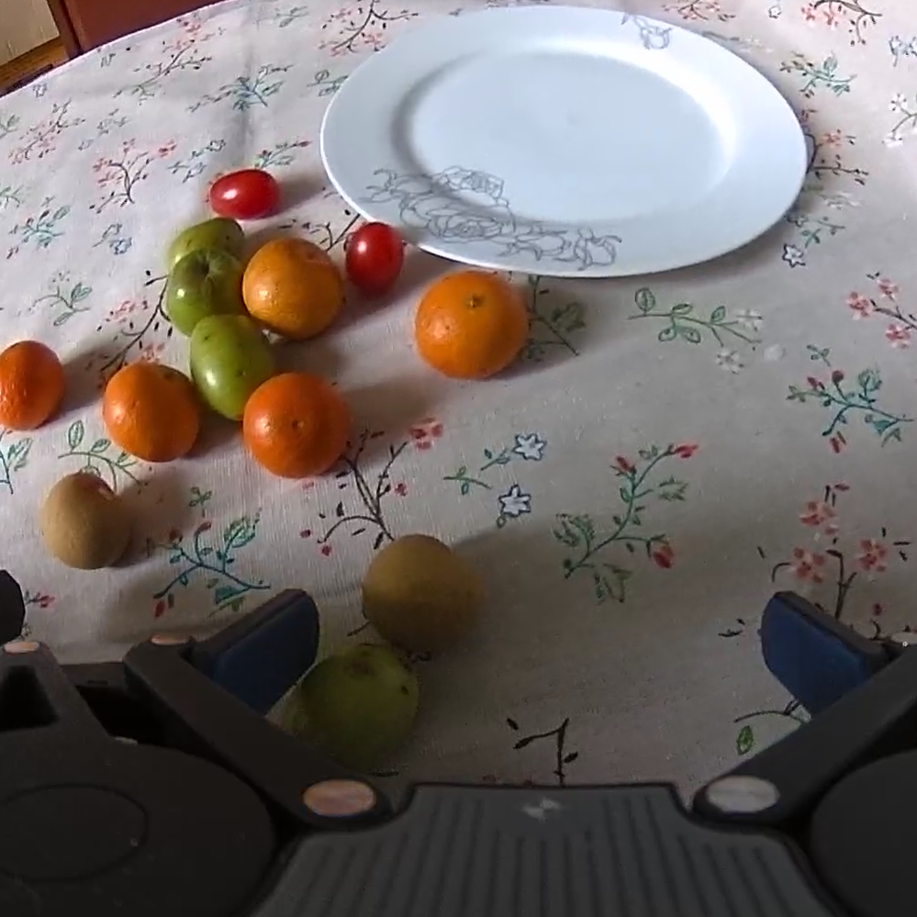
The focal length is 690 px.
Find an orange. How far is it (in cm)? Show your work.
Location: (296, 418)
Edges: (296, 373), (296, 477)
Size in the image = 477 − 373 = 104 px
Actual size ≈ 2.9 cm
Distance from the camera = focal length × actual size / size in the image = 690 × 2.9 / 104 = 19.2 cm
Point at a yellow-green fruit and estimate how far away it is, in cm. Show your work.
Location: (419, 591)
Edges: (376, 556), (465, 636)
Size in the image = √((465 − 376)² + (636 − 556)²) = 120 px
Actual size ≈ 2.9 cm
Distance from the camera = focal length × actual size / size in the image = 690 × 2.9 / 120 = 16.7 cm
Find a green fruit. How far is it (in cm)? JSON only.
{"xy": [229, 352], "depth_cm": 18.8}
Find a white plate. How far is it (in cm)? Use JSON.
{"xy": [546, 139], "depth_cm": 27.1}
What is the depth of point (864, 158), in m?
0.28
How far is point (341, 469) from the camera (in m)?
0.20
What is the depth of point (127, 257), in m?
0.24
